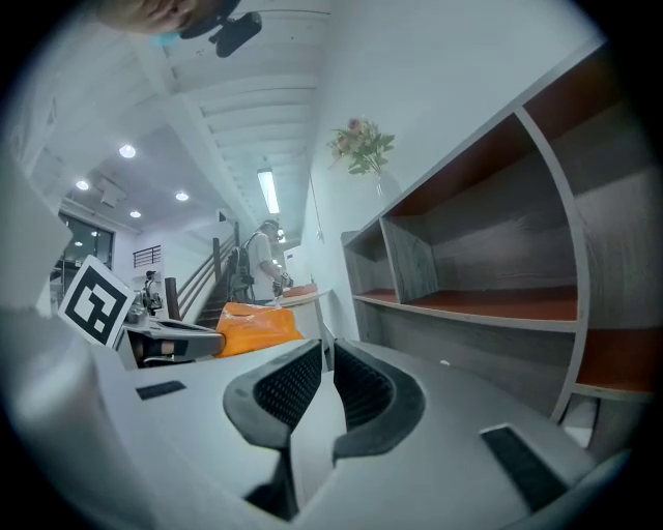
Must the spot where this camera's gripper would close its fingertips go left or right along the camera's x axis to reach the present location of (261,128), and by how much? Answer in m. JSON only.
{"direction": "left", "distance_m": 0.758}

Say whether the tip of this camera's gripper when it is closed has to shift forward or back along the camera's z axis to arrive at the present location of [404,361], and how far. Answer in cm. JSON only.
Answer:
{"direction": "back", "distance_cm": 3.8}

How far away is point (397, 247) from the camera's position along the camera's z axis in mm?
354

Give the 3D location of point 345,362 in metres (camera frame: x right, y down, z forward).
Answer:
(0.009, 0.062, 0.087)

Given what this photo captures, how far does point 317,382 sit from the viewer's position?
94 mm

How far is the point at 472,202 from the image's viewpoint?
240 mm

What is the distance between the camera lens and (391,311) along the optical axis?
0.610 metres

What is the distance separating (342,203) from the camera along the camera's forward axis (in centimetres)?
97.0

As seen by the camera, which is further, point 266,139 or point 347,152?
point 266,139

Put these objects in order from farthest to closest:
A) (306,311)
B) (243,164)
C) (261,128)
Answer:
1. (243,164)
2. (261,128)
3. (306,311)

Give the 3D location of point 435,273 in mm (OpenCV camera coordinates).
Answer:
(275, 29, 370)

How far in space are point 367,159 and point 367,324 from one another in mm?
632

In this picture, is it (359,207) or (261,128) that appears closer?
(359,207)

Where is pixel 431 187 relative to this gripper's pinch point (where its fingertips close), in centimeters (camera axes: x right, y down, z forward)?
(18.5, -18.6, 12.9)

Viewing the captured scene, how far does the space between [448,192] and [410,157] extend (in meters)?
0.190

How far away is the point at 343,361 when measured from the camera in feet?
0.292

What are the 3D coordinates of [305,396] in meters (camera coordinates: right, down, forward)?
(-0.017, 0.085, 0.080)

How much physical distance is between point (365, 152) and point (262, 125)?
1.695m

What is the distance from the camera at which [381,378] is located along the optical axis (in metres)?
0.060

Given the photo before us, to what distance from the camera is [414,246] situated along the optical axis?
36.7 centimetres

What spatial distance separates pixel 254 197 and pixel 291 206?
689 mm

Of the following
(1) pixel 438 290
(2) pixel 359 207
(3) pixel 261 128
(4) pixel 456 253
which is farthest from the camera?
(3) pixel 261 128

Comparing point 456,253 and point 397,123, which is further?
point 397,123

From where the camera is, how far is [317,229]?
1881mm

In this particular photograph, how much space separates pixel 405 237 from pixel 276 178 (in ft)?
7.945

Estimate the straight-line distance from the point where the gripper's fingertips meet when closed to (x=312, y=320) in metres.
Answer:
1.120

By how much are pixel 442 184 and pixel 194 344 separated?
42.8 cm
